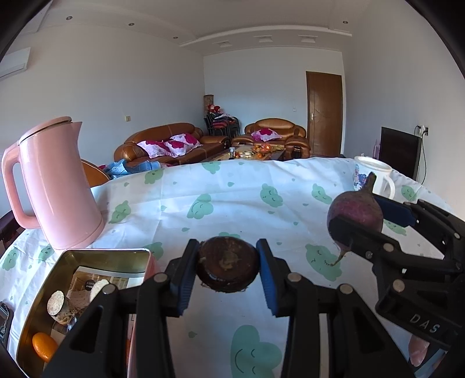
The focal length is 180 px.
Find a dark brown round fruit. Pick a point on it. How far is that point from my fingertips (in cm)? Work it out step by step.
Where the fingertips would meet: pixel (227, 245), depth ≈ 13.1 cm
Dark brown round fruit: pixel (228, 266), depth ≈ 9.4 cm
Forward = object depth - fingertip depth = 9.4 - 13.1 = -3.7 cm
Right of the fingertips ≈ 0.1 cm
Down from the fingertips ≈ 0.3 cm
Total distance = sqrt(forward^2 + right^2 + down^2) = sqrt((-3.7)^2 + 0.1^2 + 0.3^2) = 3.7 cm
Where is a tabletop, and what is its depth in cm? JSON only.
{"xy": [232, 203], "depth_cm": 34.0}
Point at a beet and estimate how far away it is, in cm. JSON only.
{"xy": [356, 211], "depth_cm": 9.8}
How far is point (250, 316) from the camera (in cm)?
14.5
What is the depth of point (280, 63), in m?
3.159
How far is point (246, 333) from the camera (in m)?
0.128
